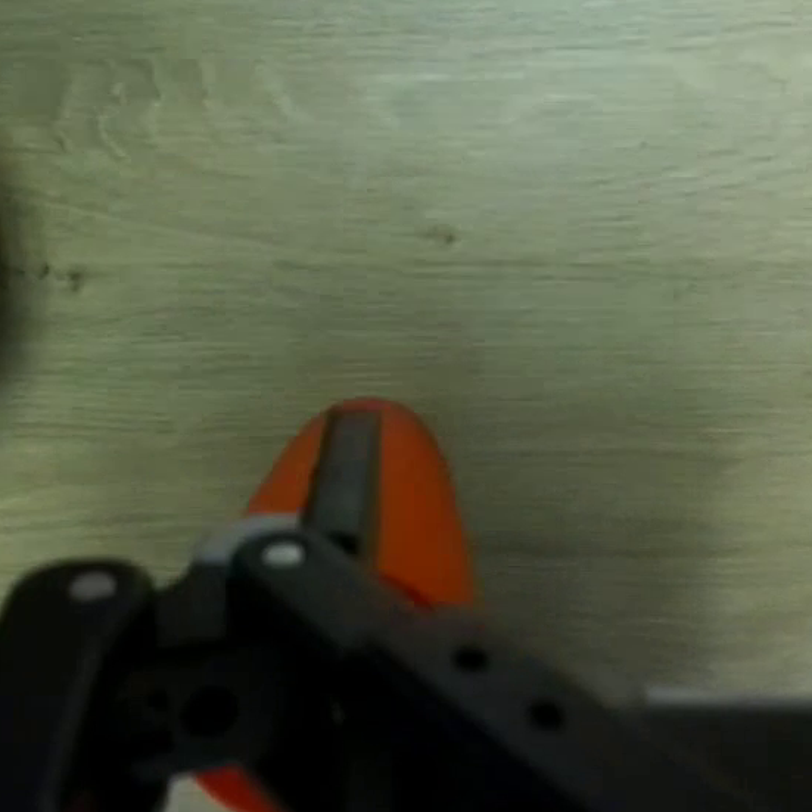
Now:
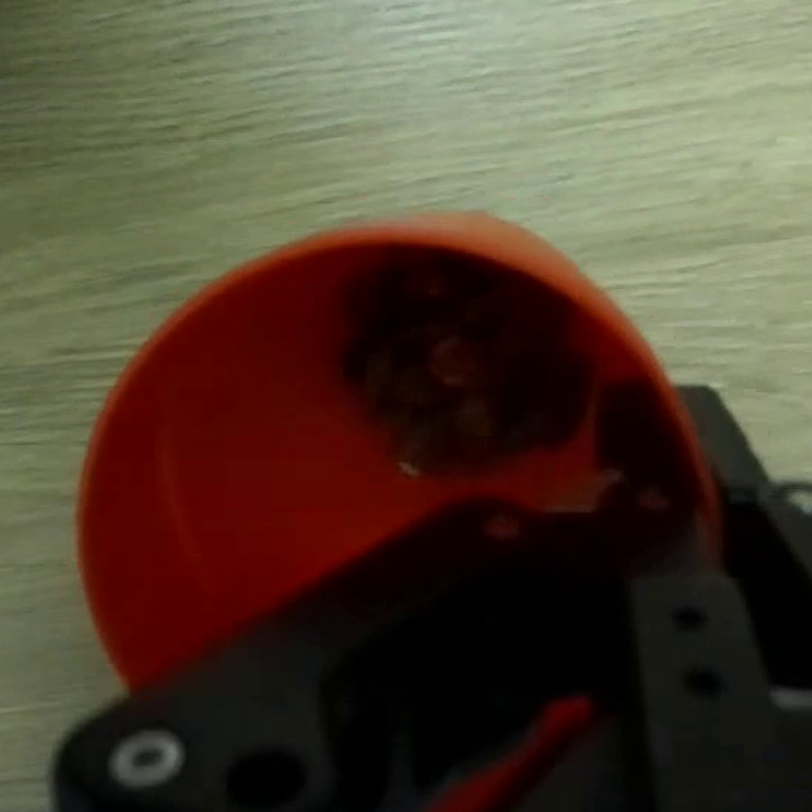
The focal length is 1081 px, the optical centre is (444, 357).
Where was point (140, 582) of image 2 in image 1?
moved
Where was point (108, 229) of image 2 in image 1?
[111, 483]
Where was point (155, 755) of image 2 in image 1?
on the gripper
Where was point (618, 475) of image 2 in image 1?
on the gripper
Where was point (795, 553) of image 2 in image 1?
on the gripper
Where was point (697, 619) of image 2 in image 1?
on the gripper
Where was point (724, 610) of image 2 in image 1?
on the gripper
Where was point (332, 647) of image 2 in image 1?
on the gripper
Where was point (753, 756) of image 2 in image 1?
on the gripper
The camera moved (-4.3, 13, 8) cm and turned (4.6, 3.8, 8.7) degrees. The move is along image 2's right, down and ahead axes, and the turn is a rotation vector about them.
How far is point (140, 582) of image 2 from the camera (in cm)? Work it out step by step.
Same point in image 1: it moved, so can't triangulate
Estimated depth ≈ 16.1 cm
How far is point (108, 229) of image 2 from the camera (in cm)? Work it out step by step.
Same point in image 1: (111, 483)
Lens distortion: small
Without the rotation = (111, 483) rotated by (-4.6, -3.8, -8.7) degrees = (56, 632)
Disparity in y = 632 − 229 = 403 px
Pixels from centre = 632 − 357 = 275 px
Depth = (focal length × move down − pixels from centre × move ahead) ÷ disparity = (1081 × 13 − 275 × 8) ÷ 403 = (14053 − 2200) ÷ 403 = 11853 ÷ 403 = 29.4 cm
